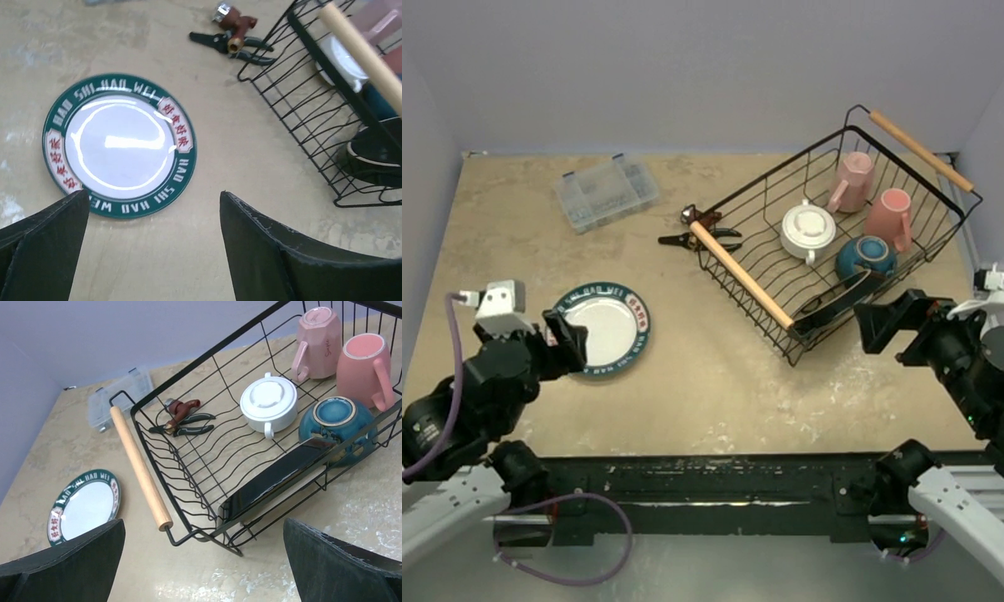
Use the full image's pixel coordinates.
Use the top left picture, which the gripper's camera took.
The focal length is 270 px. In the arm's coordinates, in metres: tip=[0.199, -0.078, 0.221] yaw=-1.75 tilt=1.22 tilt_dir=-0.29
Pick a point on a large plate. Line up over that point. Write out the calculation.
Large plate: pixel (120, 153)
Spot straight below the gripper: (109, 229)
Error right in the picture ≈ 0.006 m
Error up in the picture ≈ 0.099 m
Picture right, in the arm's axes = (cos(yaw), sin(yaw)) = (cos(-1.75), sin(-1.75)) = (-0.178, -0.984)
Picture up, in the arm's axes = (-sin(yaw), cos(yaw)) = (0.984, -0.178)
Move = error right * picture right + error up * picture up = 0.006 * (-0.178, -0.984) + 0.099 * (0.984, -0.178) = (0.096, -0.024) m
New position = tip + move = (0.199, -0.078) + (0.096, -0.024) = (0.295, -0.102) m
Length of the move = sqrt(0.096^2 + (-0.024)^2) = 0.099 m
Lined up to begin with (within 0.02 m)? 0.099 >= 0.02, so no
